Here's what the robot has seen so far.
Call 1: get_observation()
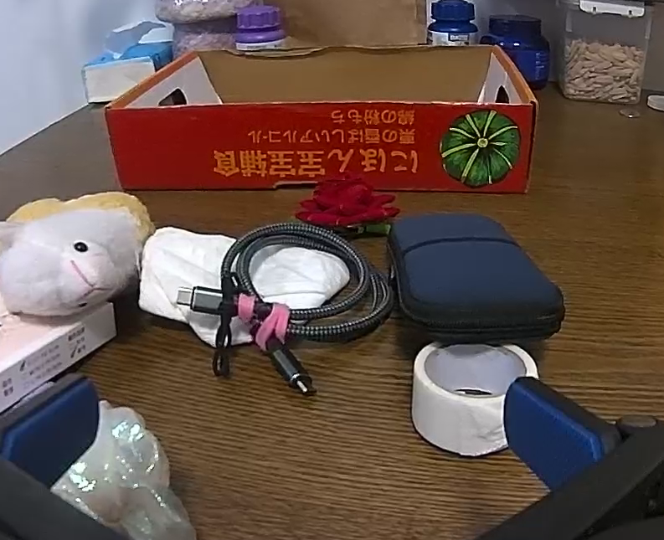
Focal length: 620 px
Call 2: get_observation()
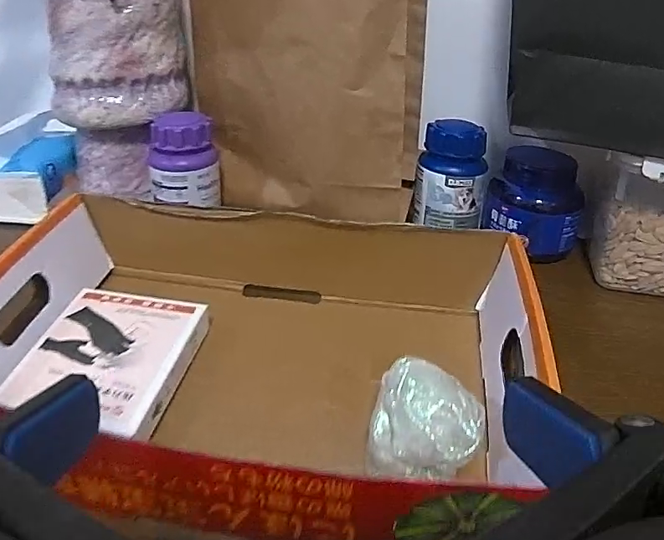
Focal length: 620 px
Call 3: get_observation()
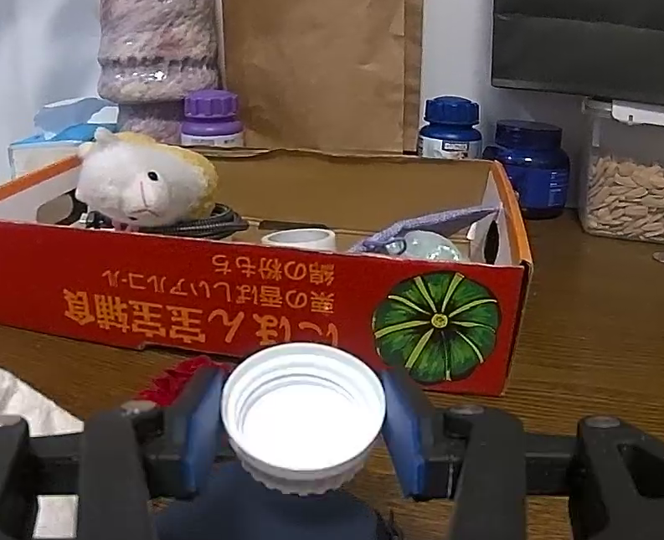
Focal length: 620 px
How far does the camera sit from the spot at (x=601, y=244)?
20.4 in.
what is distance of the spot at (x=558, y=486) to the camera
3.7 in.
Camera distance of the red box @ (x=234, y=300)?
11.9 in.
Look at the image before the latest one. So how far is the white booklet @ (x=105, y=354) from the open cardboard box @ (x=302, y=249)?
6.4 in.
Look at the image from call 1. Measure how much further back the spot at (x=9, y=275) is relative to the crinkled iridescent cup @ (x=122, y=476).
3.2 in.
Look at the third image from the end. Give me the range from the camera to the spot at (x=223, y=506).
8.8 in.
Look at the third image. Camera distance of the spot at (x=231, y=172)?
20.5 in.
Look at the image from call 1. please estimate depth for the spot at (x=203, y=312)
11.4 in.
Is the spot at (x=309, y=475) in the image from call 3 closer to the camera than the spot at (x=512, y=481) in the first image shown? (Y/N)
Y.
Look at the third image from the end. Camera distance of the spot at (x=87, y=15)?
34.5 in.
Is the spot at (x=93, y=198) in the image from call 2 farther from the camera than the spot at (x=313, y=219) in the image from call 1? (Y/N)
Y.
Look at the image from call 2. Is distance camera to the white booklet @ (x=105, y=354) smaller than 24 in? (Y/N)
Y.
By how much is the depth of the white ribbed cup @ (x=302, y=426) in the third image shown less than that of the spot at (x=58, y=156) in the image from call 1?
17.8 in.
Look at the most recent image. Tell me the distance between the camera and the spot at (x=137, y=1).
22.3 in.
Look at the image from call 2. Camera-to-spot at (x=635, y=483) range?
2.8 in.
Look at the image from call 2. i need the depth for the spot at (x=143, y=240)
18.4 in.
